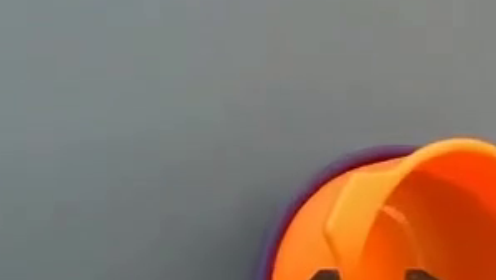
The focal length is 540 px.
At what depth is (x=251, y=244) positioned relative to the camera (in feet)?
0.669

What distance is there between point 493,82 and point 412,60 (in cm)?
4.0

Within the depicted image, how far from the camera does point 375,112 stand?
222 millimetres

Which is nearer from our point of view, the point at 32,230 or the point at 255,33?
the point at 32,230

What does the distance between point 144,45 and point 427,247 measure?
0.128 metres

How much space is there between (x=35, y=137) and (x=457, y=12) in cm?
18.0

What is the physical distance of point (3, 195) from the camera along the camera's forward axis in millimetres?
197

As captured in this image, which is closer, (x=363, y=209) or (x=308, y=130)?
(x=363, y=209)

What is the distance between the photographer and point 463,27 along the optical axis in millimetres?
236

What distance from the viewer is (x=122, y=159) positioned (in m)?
0.205

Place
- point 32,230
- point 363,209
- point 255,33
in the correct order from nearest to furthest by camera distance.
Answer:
point 363,209 → point 32,230 → point 255,33

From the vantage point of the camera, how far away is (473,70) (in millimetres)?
233

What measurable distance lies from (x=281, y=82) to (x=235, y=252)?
0.069 metres

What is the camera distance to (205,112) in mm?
212

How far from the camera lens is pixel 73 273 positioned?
19.4 cm

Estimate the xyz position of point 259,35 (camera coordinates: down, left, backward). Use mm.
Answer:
(-41, -5, -222)

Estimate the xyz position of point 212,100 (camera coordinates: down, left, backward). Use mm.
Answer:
(-15, 13, -213)

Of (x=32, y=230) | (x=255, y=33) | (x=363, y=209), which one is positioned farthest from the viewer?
(x=255, y=33)

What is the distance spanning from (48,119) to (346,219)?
0.132m

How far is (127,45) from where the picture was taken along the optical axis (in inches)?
8.41

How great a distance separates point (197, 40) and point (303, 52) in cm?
4.2

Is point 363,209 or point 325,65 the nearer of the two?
point 363,209

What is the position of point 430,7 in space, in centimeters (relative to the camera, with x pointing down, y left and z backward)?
(-5.8, -8.0, -23.5)
